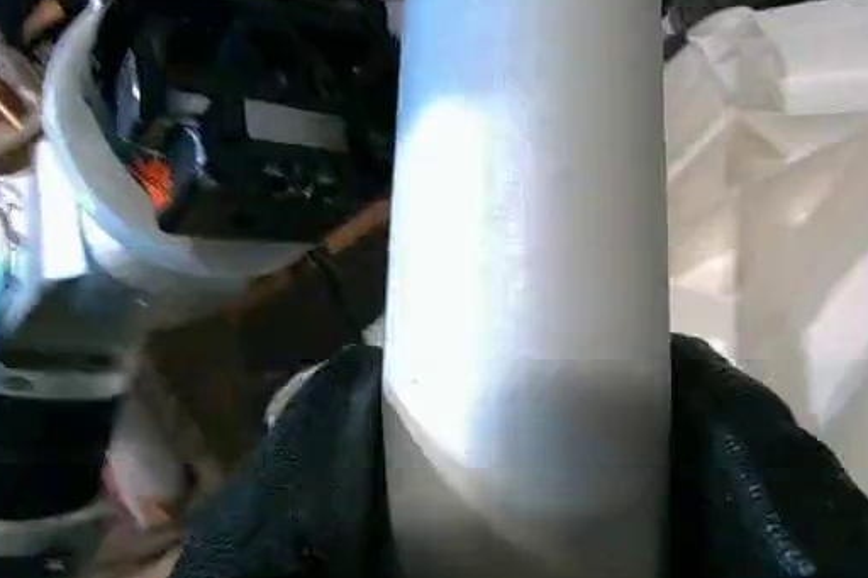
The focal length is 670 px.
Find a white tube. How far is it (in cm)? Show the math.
Pixel: (526, 339)
Endpoints: (389, 305), (665, 305)
Span in pixels = 665 - 389 = 276 px
Physical span ≈ 3.6 cm
Distance from the camera = focal length * physical span / span in pixels = 670 * 3.6 / 276 = 8.7 cm
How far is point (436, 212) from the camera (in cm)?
8.6
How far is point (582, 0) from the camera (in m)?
0.086
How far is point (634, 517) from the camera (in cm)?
8.0
